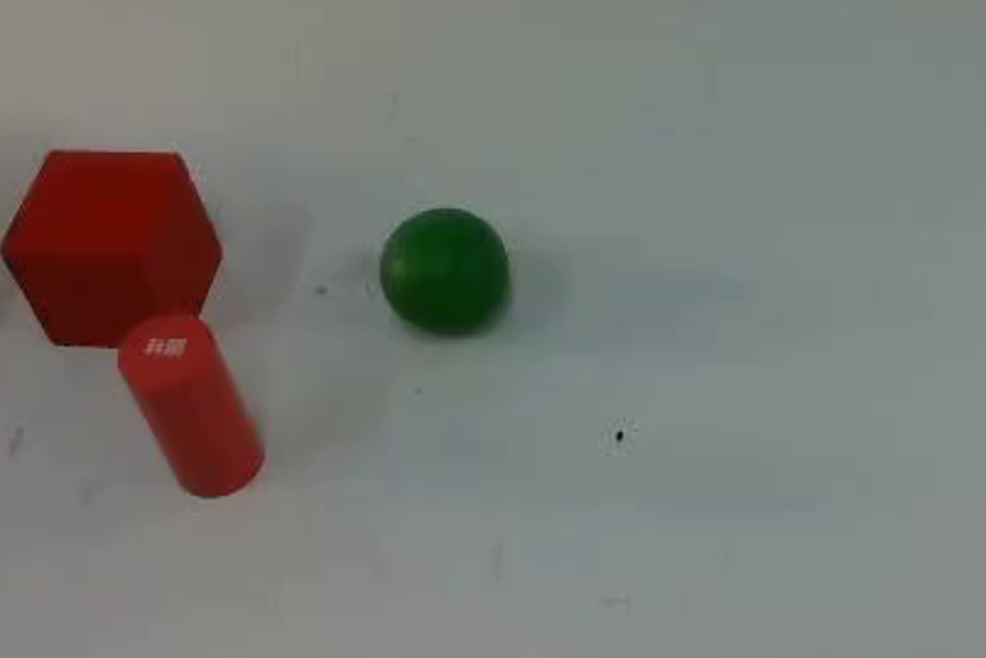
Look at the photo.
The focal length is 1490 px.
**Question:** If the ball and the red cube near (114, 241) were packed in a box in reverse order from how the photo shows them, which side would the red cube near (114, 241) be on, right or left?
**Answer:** right

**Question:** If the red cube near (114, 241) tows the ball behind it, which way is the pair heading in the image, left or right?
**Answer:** left

